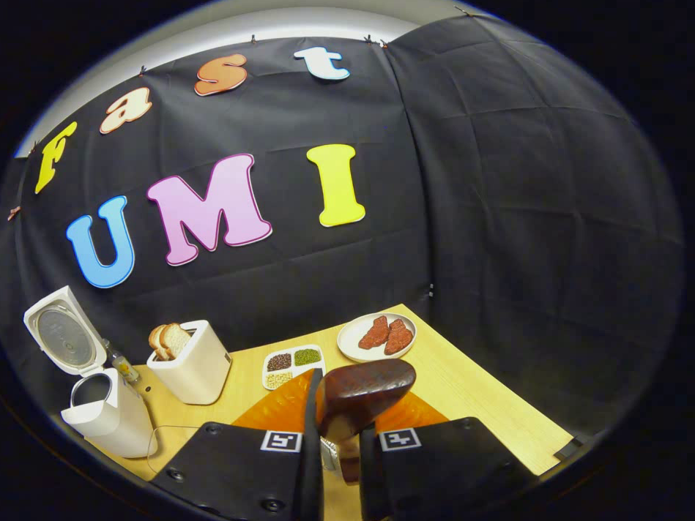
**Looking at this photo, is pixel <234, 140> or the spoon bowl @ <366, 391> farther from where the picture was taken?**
pixel <234, 140>

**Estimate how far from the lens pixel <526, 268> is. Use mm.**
approximately 593 millimeters

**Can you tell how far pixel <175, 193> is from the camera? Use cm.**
approximately 54.0 centimeters

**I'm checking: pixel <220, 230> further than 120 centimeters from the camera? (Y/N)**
N

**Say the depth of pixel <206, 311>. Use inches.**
approximately 25.2 inches

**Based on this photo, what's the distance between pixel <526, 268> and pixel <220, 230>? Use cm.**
approximately 96.1 centimeters

